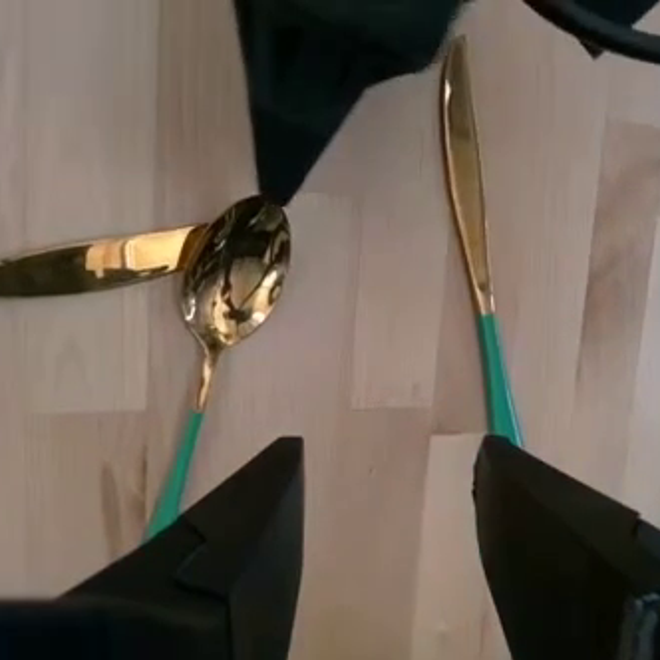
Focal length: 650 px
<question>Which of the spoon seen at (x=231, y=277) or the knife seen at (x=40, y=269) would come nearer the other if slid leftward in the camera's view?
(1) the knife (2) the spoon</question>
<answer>(2)</answer>
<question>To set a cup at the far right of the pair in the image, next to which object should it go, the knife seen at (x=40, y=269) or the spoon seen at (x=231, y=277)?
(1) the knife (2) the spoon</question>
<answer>(2)</answer>
